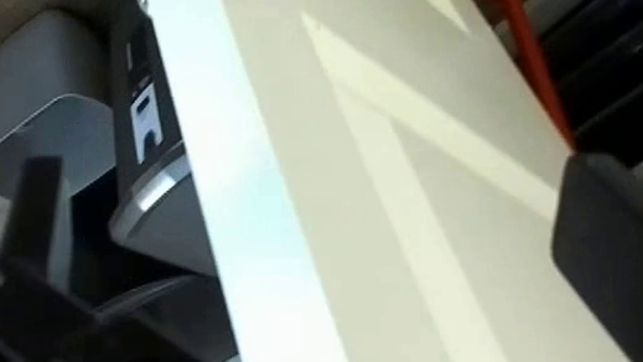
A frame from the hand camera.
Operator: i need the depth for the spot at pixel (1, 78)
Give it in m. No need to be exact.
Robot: roughly 1.45 m
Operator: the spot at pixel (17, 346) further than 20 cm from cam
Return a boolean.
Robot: false
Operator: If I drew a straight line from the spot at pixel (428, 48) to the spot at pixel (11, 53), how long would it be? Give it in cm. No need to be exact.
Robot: roughly 107 cm
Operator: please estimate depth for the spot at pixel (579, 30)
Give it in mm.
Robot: roughly 1410 mm
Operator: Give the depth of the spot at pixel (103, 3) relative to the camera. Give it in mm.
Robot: roughly 1475 mm
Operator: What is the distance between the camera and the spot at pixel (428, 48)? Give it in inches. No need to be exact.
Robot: roughly 23 in
